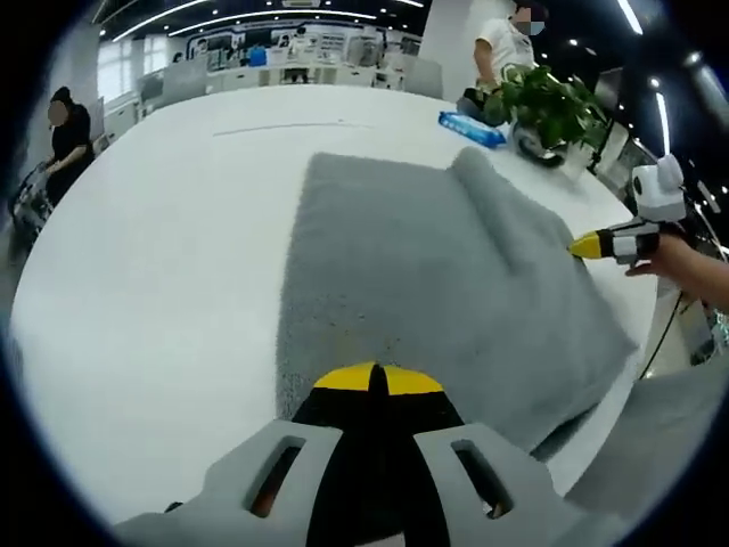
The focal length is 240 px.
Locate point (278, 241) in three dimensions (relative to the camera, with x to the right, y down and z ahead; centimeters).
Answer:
(-7.3, -1.8, 17.4)

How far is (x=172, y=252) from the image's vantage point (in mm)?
146

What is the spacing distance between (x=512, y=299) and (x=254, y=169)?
0.291 metres

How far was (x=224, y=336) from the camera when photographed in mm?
118

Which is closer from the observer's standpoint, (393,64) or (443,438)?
(443,438)

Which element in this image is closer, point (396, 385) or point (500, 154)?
point (396, 385)

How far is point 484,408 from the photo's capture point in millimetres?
113

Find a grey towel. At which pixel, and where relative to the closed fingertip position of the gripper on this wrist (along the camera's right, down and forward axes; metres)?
(433,274), offset (0.045, -0.044, 0.044)

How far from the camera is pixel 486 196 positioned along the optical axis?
0.785 feet

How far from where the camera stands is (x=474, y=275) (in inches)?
6.88

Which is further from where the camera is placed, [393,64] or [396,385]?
[393,64]

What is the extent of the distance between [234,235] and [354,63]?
3.482 m

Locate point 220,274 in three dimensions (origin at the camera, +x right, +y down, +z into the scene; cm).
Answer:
(-10.7, 0.7, 14.4)

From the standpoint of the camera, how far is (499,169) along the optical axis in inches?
15.16

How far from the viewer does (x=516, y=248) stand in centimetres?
19.9

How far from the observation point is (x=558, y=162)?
0.481 m

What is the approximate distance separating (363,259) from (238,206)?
5.12 inches

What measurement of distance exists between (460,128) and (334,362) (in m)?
0.591

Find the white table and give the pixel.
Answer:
(148, 263)
